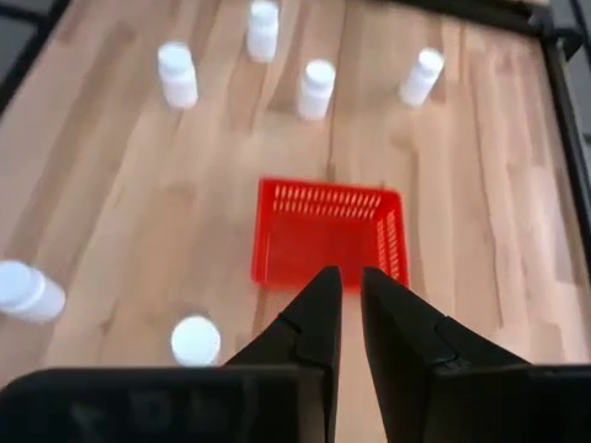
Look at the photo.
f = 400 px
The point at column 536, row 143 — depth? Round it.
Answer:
About 56 centimetres
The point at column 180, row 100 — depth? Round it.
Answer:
About 49 centimetres
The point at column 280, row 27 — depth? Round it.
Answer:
About 59 centimetres
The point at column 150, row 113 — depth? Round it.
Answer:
About 49 centimetres
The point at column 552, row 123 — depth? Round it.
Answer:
About 58 centimetres
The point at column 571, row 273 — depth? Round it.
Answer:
About 48 centimetres
